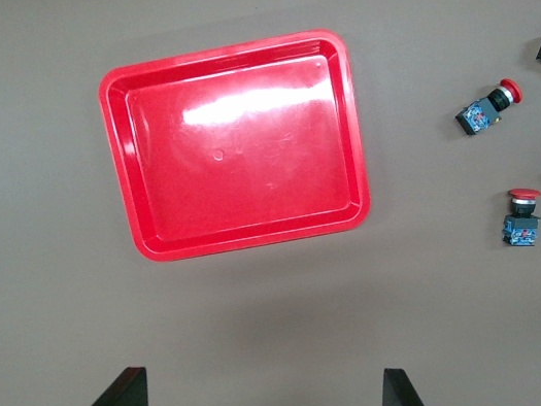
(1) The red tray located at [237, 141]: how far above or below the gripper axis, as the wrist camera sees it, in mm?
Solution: In the tool frame, the up-or-down offset from the tool line to the red tray is 145 millimetres up.
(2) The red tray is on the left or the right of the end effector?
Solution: In the photo, the red tray is found to the left of the gripper.
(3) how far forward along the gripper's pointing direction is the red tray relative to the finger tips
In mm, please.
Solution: The red tray lies ahead of the gripper tips, along the gripper axis, by 406 millimetres.
